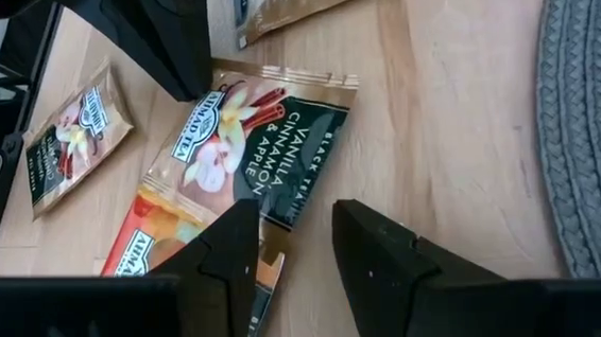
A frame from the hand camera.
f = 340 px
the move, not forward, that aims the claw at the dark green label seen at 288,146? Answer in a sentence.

In the plane normal to the approach direction, the tool must move to align with the dark green label seen at 288,146 by 0.1 inches left and 0.5 inches up.

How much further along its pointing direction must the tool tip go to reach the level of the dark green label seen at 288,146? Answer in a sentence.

Moving straight along its axis, the tool tip reaches the level of the dark green label seen at 288,146 after 0.8 inches.

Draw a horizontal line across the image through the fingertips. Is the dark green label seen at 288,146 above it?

Yes.

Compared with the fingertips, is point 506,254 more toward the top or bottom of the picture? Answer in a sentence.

Point 506,254 is nearer the bottom of the picture than the fingertips.

